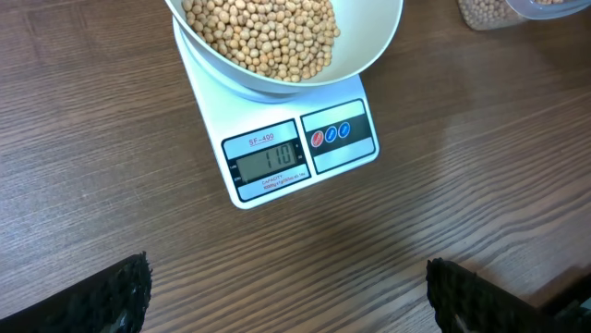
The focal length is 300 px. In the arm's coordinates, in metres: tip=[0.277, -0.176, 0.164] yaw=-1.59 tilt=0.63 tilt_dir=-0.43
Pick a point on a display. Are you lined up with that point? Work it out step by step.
Display: at (271, 160)
Spot straight below the gripper: (239, 226)
Gap right in the picture ≈ 0.024 m
Gap up in the picture ≈ 0.056 m
Picture right, in the arm's axes = (cos(yaw), sin(yaw)) = (cos(-1.59), sin(-1.59)) = (-0.019, -1.000)
Picture up, in the arm's axes = (-sin(yaw), cos(yaw)) = (1.000, -0.019)
Move = gap right * picture right + gap up * picture up = 0.024 * (-0.019, -1.000) + 0.056 * (1.000, -0.019) = (0.056, -0.025) m
Target = tip + move = (0.277, -0.176) + (0.056, -0.025) = (0.333, -0.201) m
Length of the move = sqrt(0.056^2 + (-0.025)^2) = 0.061 m
Lined up (within 0.02 m)? 0.061 >= 0.02, so no
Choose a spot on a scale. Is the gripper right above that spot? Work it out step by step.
Scale: at (294, 139)
Spot straight below the gripper: (239, 226)
Gap right in the picture ≈ 0.044 m
Gap up in the picture ≈ 0.076 m
Picture right, in the arm's axes = (cos(yaw), sin(yaw)) = (cos(-1.59), sin(-1.59)) = (-0.019, -1.000)
Picture up, in the arm's axes = (-sin(yaw), cos(yaw)) = (1.000, -0.019)
Move = gap right * picture right + gap up * picture up = 0.044 * (-0.019, -1.000) + 0.076 * (1.000, -0.019) = (0.075, -0.045) m
Target = tip + move = (0.277, -0.176) + (0.075, -0.045) = (0.352, -0.221) m
Length of the move = sqrt(0.075^2 + (-0.045)^2) = 0.087 m
Lined up (within 0.02 m)? 0.087 >= 0.02, so no
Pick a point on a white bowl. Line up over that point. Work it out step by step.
White bowl: at (367, 18)
Spot straight below the gripper: (239, 226)
Gap right in the picture ≈ 0.087 m
Gap up in the picture ≈ 0.165 m
Picture right, in the arm's axes = (cos(yaw), sin(yaw)) = (cos(-1.59), sin(-1.59)) = (-0.019, -1.000)
Picture up, in the arm's axes = (-sin(yaw), cos(yaw)) = (1.000, -0.019)
Move = gap right * picture right + gap up * picture up = 0.087 * (-0.019, -1.000) + 0.165 * (1.000, -0.019) = (0.163, -0.090) m
Target = tip + move = (0.277, -0.176) + (0.163, -0.090) = (0.440, -0.266) m
Length of the move = sqrt(0.163^2 + (-0.090)^2) = 0.186 m
Lined up to begin with (within 0.02 m)? 0.186 >= 0.02, so no
